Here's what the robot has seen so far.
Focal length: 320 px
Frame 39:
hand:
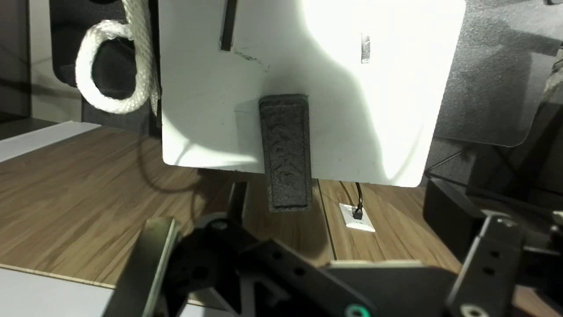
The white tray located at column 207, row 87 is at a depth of 34.7 centimetres.
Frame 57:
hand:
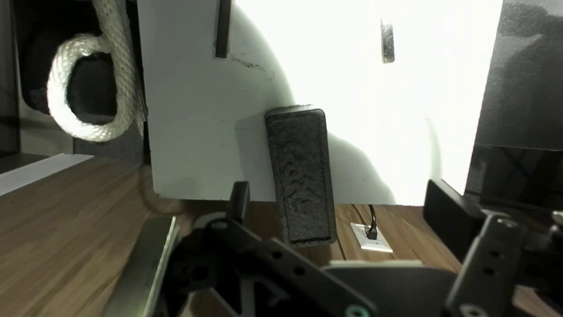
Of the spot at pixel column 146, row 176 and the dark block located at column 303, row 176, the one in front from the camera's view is the dark block located at column 303, row 176.
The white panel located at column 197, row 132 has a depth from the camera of 29.9 centimetres.
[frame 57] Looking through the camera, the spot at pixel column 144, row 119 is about 33.4 centimetres away.
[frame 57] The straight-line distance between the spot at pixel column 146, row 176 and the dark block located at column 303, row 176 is 101.0 centimetres.
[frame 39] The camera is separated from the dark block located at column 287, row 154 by 33.4 centimetres.
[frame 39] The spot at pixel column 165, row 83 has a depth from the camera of 34.8 centimetres.
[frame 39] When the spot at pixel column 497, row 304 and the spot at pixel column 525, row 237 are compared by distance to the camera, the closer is the spot at pixel column 497, row 304.
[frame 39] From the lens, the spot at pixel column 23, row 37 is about 126.1 centimetres away.
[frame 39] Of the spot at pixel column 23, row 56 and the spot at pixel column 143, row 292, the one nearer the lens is the spot at pixel column 143, row 292.
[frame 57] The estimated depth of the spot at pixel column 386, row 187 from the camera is 30.4 centimetres.
